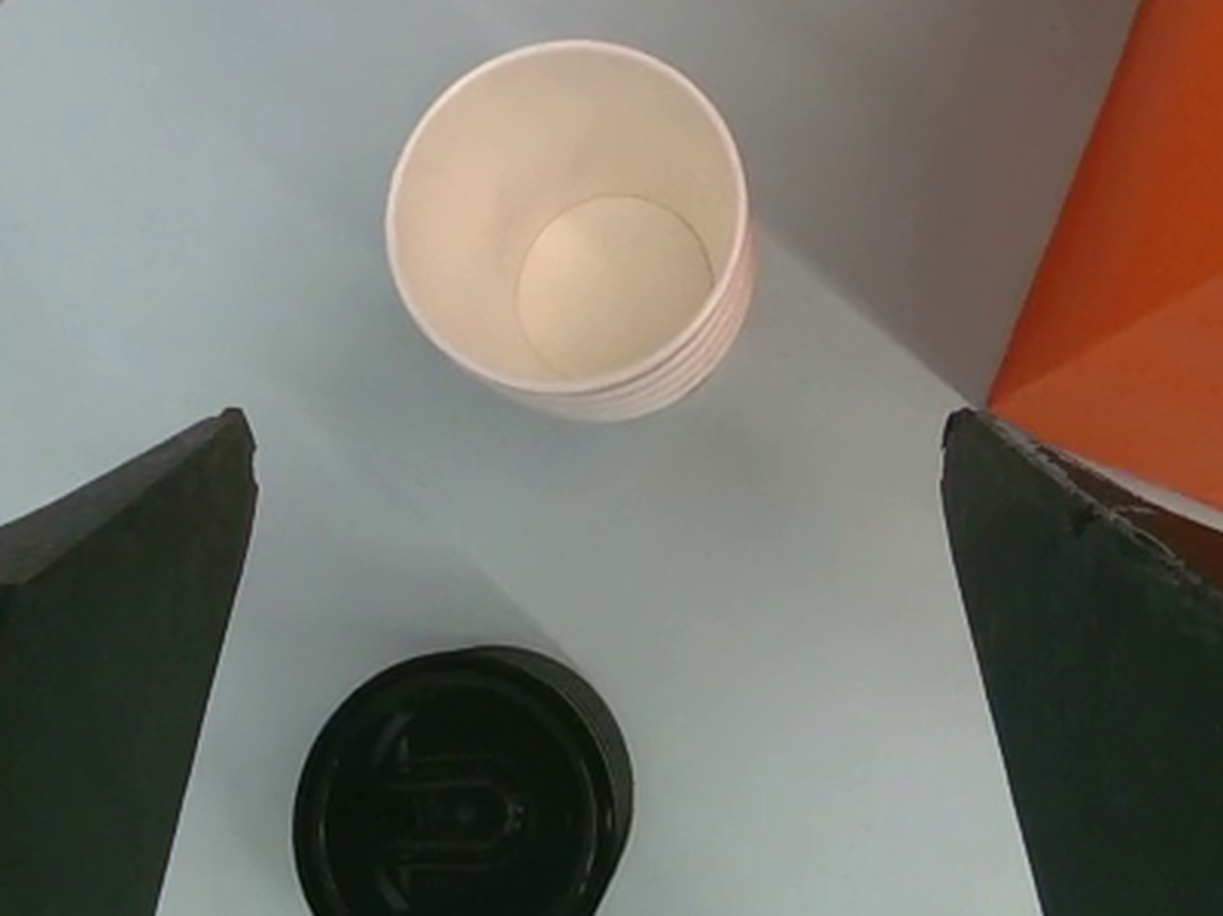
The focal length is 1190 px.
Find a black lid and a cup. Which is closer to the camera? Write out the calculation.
Black lid: pixel (463, 786), depth ≈ 33.5 cm
Cup: pixel (567, 205), depth ≈ 37.1 cm
Comparison: 33.5 < 37.1
Closer to the camera: black lid
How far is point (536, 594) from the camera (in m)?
0.406
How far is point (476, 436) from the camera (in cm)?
42.0
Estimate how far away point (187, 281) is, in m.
0.450
